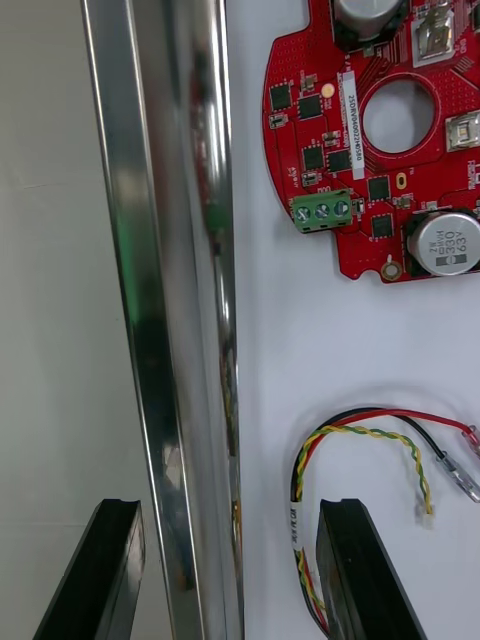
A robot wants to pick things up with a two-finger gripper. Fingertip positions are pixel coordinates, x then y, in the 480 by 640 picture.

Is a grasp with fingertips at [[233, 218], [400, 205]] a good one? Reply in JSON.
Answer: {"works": false, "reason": "blocked"}

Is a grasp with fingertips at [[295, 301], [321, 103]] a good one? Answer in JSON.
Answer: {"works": true}

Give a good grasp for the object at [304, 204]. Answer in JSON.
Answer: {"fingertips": [[322, 152], [324, 266]]}

